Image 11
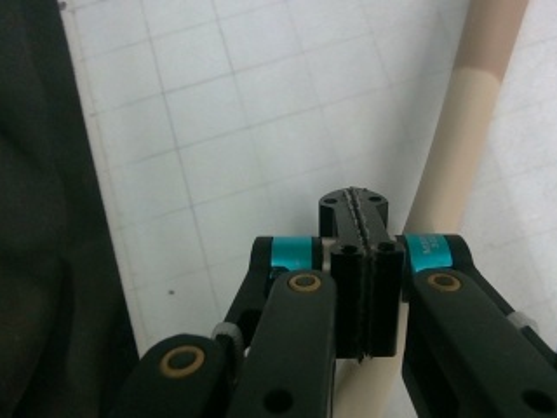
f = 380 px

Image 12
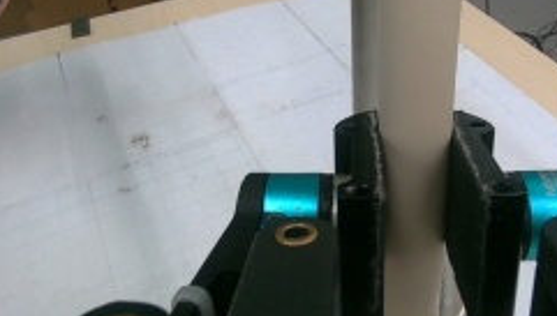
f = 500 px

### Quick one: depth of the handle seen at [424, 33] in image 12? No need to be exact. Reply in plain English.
Looks like 78 millimeters.

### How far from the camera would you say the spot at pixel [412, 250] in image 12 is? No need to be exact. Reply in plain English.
It's 93 millimeters away.

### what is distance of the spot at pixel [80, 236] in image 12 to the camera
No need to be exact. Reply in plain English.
Maybe 389 millimeters.

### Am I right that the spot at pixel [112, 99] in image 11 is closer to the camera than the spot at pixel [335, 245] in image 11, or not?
No

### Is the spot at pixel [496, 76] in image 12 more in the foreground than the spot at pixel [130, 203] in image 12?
No

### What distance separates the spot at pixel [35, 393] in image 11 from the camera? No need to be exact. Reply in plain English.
It's roughly 163 millimeters from the lens.

